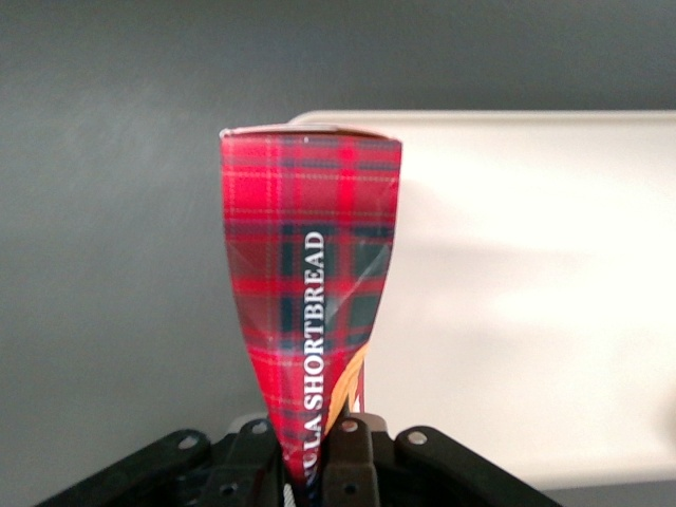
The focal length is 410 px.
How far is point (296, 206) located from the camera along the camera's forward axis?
0.092 metres

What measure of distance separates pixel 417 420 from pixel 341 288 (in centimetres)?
23.8

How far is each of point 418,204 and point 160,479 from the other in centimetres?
22.2

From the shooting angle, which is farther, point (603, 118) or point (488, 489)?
point (603, 118)

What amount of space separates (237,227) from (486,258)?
0.229 m

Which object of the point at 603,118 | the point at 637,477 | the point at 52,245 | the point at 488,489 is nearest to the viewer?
the point at 488,489

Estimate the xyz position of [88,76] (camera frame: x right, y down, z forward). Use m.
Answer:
(-0.153, -0.110, 0.246)

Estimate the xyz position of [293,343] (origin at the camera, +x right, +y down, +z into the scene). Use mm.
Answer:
(-11, 20, 97)

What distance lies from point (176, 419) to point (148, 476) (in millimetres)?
207

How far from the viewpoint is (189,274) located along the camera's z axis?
0.268 meters

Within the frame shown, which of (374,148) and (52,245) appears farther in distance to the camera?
(52,245)

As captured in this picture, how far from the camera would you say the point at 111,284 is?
0.264m

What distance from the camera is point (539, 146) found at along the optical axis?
0.278 metres

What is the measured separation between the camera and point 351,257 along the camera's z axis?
95 millimetres

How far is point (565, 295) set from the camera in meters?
0.294

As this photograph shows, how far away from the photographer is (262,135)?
0.091 meters

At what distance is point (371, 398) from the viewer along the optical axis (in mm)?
293

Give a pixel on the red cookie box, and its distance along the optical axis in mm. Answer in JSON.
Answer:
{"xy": [308, 306], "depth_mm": 96}
